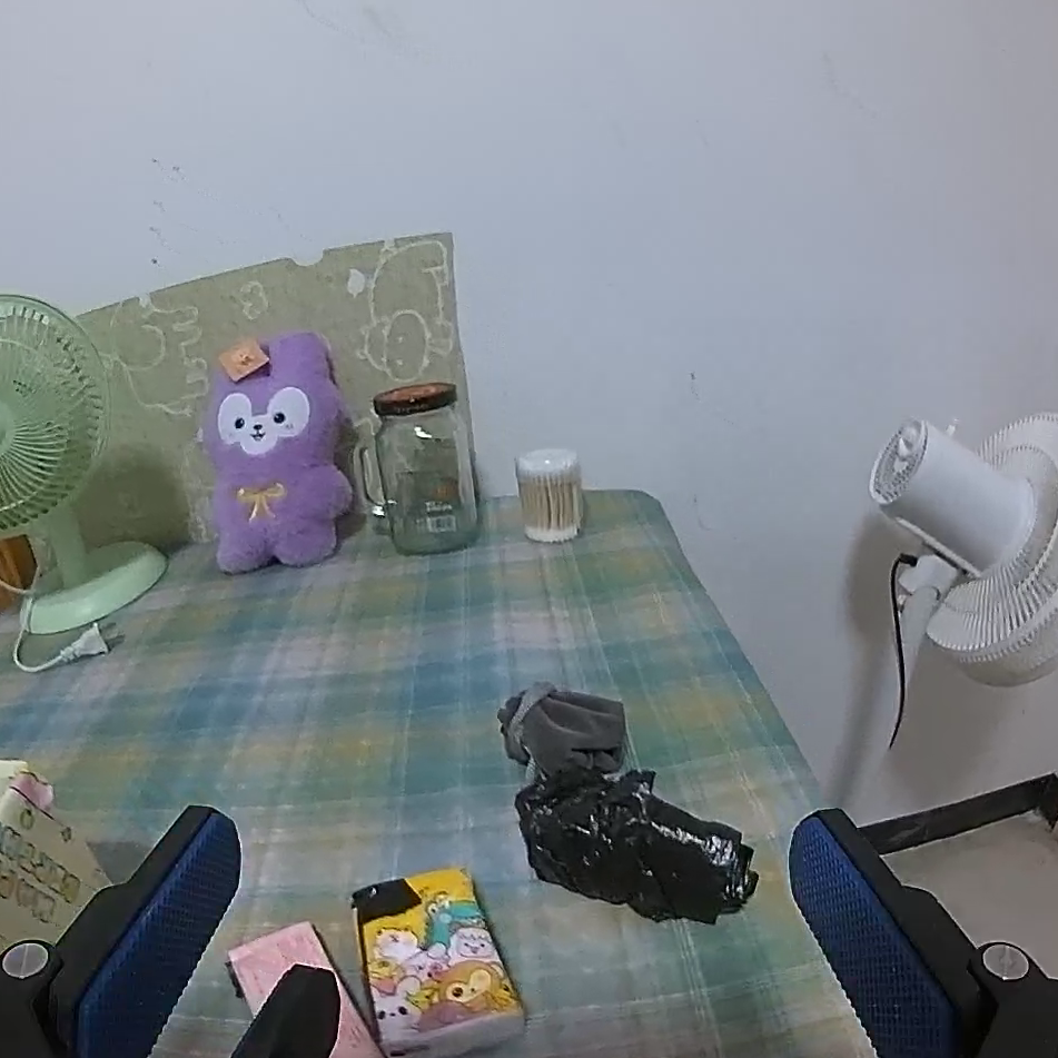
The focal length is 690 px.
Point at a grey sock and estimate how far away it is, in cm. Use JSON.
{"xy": [570, 730], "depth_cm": 32.0}
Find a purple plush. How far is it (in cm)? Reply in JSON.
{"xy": [275, 457], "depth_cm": 57.2}
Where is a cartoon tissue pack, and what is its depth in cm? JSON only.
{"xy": [436, 963], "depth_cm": 22.6}
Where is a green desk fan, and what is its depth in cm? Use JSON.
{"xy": [2, 457], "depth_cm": 43.9}
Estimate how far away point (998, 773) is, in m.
0.995
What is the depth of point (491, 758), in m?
0.361
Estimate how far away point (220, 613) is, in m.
0.546
